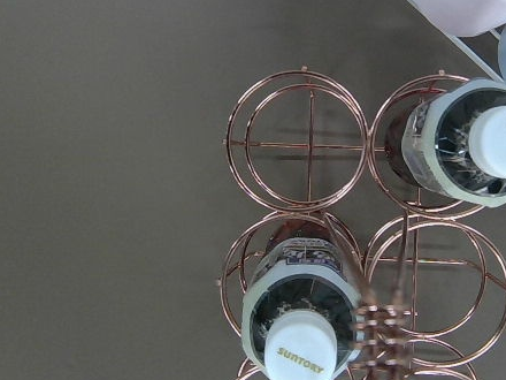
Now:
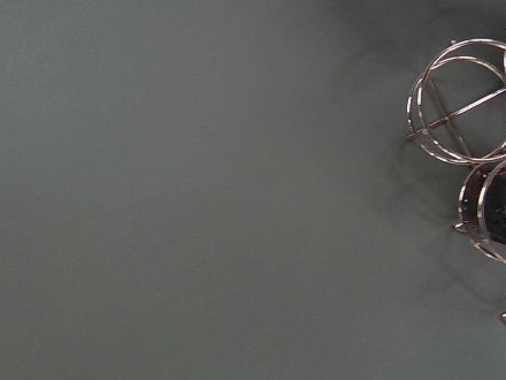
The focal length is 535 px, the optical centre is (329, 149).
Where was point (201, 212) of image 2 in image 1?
[107, 227]
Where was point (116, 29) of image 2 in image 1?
[66, 8]
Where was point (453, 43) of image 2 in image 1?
hidden
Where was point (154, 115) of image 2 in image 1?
[83, 111]
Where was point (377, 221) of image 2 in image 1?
hidden
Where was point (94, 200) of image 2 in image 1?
[4, 186]
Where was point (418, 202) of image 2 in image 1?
hidden
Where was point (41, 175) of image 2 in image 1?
out of view
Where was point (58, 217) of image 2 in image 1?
out of view
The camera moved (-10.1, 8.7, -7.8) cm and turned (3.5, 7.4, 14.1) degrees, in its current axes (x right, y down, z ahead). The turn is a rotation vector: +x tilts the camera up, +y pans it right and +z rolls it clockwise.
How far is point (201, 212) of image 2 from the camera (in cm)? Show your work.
In image 1: (107, 227)
Lens distortion: small
Without the rotation = (107, 227) rotated by (-3.5, -7.4, -14.1) degrees = (50, 331)
Shift in x = 50 - 201 = -151 px
Pixels from centre = 50 - 329 = -279 px
Depth = (focal length × move right - pixels from centre × move ahead) / shift = (535 × (-10.1) - (-279) × (-7.8)) / (-151) = (-5403.5 - 2176.2) / (-151) = -7579.7 / (-151) = 50.2 cm
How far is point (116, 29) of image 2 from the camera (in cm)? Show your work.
In image 1: (66, 8)
Lens distortion: small
Without the rotation = (66, 8) rotated by (-3.5, -7.4, -14.1) degrees = (-47, 114)
Shift in x = -47 - 116 = -163 px
Pixels from centre = -47 - 329 = -376 px
Depth = (focal length × move right - pixels from centre × move ahead) / shift = (535 × (-10.1) - (-376) × (-7.8)) / (-163) = (-5403.5 - 2932.8) / (-163) = -8336.3 / (-163) = 51.1 cm
